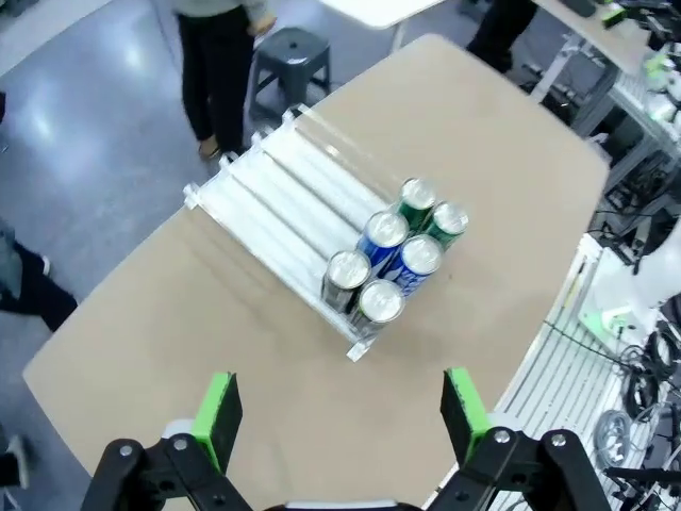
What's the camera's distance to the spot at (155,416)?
Approximately 19in
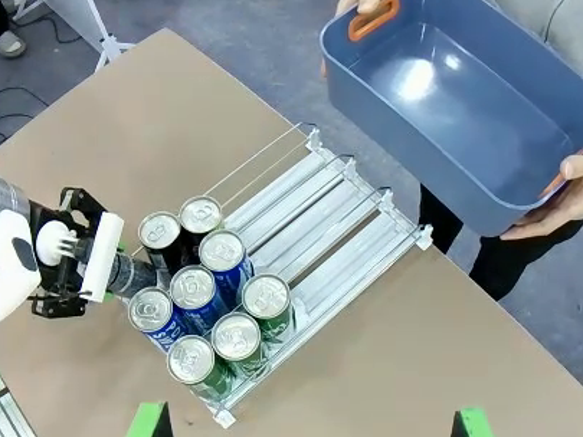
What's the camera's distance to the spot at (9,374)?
Approximately 26in
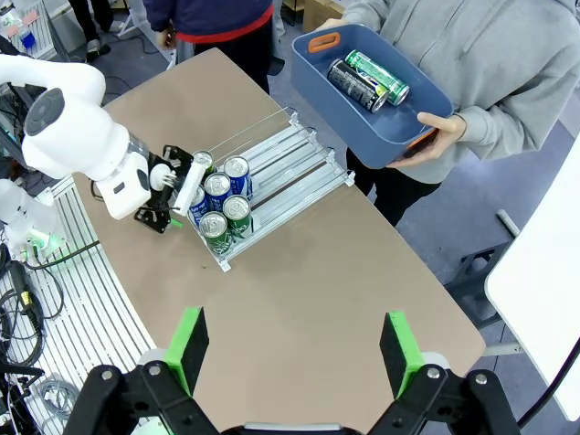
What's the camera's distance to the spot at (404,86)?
Approximately 24in
